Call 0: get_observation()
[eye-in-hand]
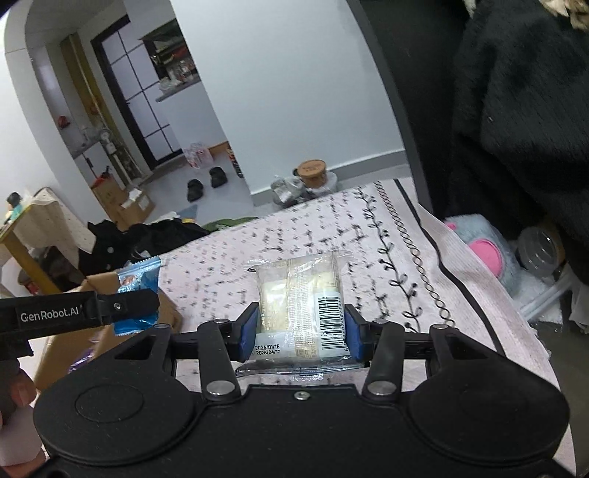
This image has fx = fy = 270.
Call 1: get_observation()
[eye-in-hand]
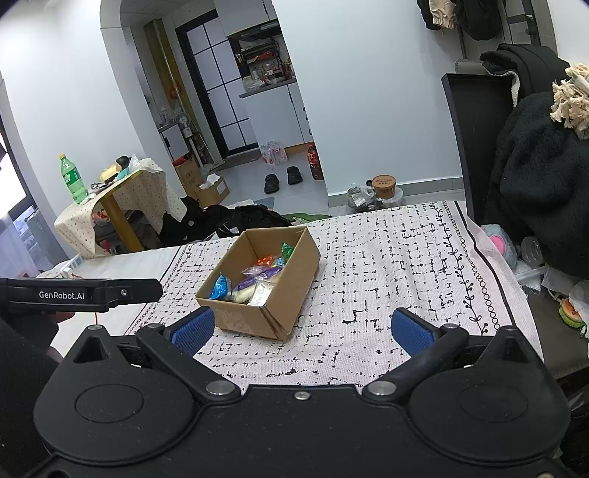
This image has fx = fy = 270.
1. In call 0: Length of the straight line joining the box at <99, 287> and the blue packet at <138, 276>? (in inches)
9.5 inches.
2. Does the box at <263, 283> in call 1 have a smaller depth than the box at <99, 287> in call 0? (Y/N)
N.
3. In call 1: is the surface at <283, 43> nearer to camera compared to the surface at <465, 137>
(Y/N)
N.
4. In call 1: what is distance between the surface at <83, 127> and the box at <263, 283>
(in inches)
79.3 inches.
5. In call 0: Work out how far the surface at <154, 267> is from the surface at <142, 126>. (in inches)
129.2 inches.
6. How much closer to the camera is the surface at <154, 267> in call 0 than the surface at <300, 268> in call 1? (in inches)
11.7 inches.
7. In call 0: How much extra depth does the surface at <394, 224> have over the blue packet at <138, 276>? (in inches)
5.4 inches.
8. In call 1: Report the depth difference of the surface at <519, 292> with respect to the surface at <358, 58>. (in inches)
-33.2 inches.
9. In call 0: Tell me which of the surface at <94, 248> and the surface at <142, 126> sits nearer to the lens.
The surface at <94, 248>.
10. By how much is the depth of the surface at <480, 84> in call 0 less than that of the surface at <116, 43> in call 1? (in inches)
43.7 inches.
